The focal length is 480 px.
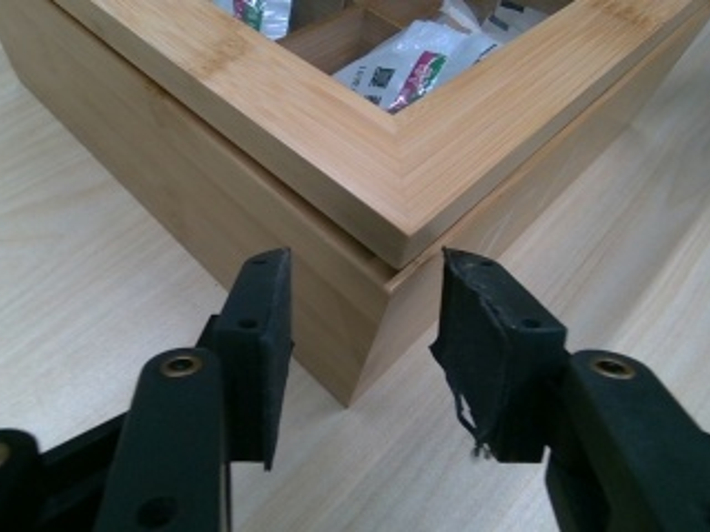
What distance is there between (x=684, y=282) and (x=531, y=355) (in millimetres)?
177

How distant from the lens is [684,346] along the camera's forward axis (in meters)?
0.191

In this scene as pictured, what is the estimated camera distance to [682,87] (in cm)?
29.8

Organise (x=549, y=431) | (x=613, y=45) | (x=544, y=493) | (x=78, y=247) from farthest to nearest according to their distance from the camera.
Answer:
(x=78, y=247)
(x=544, y=493)
(x=613, y=45)
(x=549, y=431)

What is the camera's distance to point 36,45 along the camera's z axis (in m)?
0.176

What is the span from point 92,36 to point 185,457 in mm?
135

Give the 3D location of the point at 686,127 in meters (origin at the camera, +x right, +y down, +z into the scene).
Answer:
(0.183, -0.077, 0.275)

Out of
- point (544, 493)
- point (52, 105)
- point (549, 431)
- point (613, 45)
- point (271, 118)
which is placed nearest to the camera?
point (549, 431)

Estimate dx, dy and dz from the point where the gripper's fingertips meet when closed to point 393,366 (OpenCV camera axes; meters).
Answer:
(0.010, 0.028, 0.056)

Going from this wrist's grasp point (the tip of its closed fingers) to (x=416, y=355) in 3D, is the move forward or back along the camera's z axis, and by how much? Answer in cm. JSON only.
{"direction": "forward", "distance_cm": 6.0}

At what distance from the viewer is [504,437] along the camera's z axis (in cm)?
7.9

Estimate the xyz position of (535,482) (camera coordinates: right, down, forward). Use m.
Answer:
(0.057, 0.068, 0.155)

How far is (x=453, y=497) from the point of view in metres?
0.149

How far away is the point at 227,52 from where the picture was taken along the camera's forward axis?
112mm

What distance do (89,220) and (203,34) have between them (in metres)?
0.109

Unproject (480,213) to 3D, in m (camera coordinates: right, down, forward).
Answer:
(0.025, -0.010, 0.098)

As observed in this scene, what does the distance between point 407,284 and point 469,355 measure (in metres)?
0.018

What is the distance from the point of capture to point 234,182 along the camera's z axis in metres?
0.122

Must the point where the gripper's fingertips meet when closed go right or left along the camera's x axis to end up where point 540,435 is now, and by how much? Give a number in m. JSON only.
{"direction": "right", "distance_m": 0.026}

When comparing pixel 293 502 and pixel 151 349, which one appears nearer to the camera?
pixel 293 502

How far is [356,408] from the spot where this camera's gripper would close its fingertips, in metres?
0.061

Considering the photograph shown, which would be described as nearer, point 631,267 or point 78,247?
point 78,247

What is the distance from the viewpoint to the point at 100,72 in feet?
0.473

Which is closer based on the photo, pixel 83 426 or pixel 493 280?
pixel 493 280

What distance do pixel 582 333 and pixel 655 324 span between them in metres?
0.033

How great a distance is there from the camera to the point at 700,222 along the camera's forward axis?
23.2 centimetres

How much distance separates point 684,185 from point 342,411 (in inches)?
8.18
